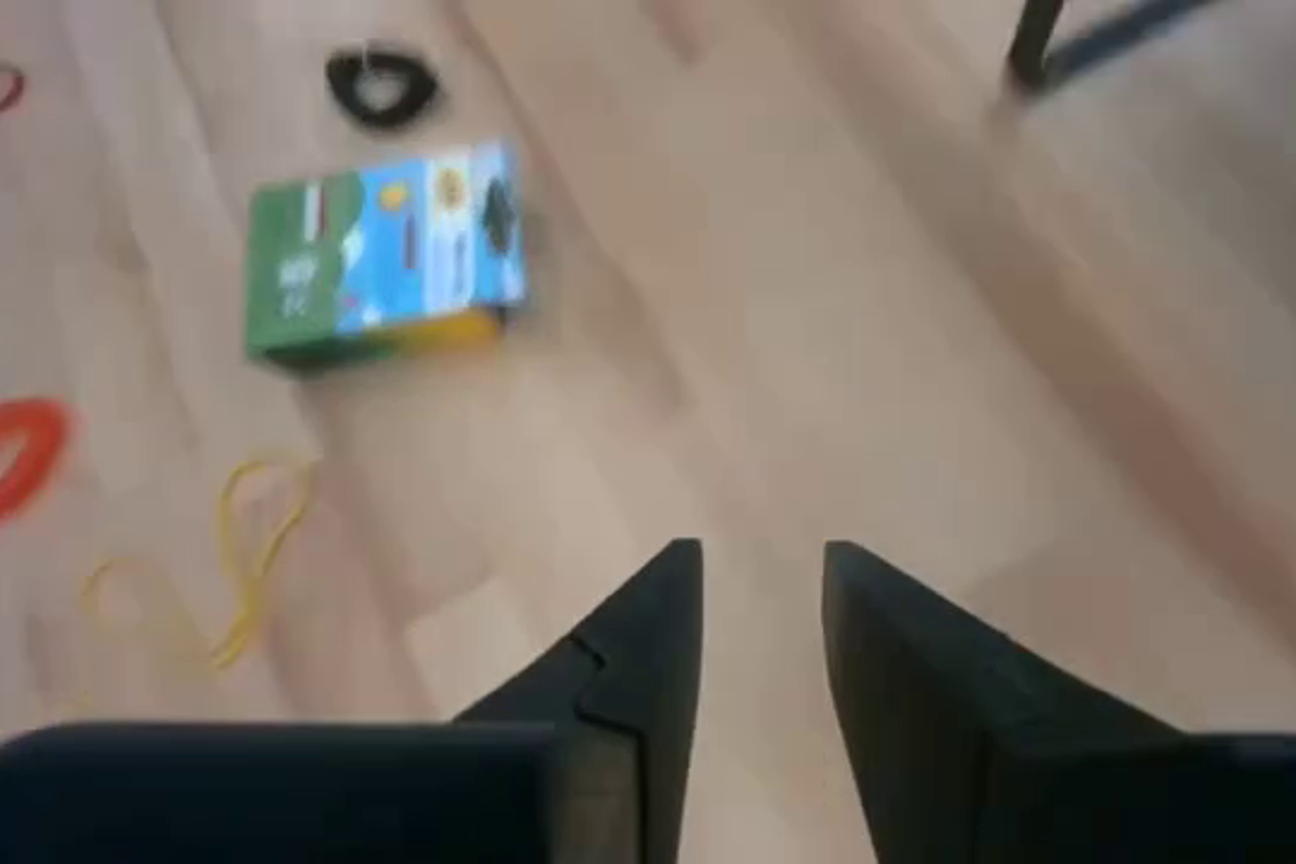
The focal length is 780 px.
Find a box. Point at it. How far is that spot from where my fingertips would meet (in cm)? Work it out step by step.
Where the fingertips would meet: at (777, 569), depth ≈ 10.9 cm
Box: at (385, 265), depth ≈ 29.8 cm
Ahead = object depth - fingertip depth = 29.8 - 10.9 = 18.9 cm
Right of the fingertips ≈ -13.2 cm
Down from the fingertips ≈ -8.5 cm
Straight-line distance = √(ahead² + right² + down²) = √(18.9² + (-13.2)² + (-8.5)²) = 24.6 cm
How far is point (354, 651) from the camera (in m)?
0.286
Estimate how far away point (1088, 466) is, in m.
0.264
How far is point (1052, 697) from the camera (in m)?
0.064
